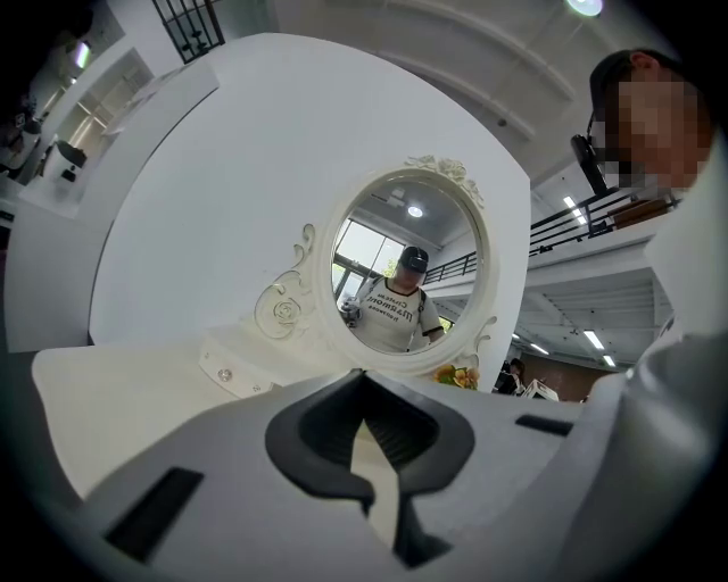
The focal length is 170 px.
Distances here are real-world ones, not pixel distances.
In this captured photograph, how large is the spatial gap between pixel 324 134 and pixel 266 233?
380mm

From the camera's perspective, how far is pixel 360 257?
45.8cm

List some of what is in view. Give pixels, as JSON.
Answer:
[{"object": "oval mirror", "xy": [410, 279]}]

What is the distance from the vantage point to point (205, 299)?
1.205ft

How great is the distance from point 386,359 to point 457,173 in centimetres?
62.3

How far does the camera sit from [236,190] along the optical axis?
1.311 ft

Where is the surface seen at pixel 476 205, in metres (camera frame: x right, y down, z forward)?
(0.369, -0.268, 0.469)

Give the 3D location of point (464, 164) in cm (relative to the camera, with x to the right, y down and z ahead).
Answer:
(37.0, -45.0, 49.1)

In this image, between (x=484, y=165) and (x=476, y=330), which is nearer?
(x=476, y=330)

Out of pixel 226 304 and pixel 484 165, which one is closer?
pixel 226 304

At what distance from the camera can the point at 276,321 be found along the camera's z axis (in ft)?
1.250

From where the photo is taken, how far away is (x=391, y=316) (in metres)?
0.450

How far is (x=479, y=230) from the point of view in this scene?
49.0 centimetres

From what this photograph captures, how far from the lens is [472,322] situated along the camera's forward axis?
1.417 feet

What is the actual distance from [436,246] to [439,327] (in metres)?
0.248

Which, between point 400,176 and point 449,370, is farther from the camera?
point 400,176

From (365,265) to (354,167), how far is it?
0.968 feet

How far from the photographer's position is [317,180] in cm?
42.6
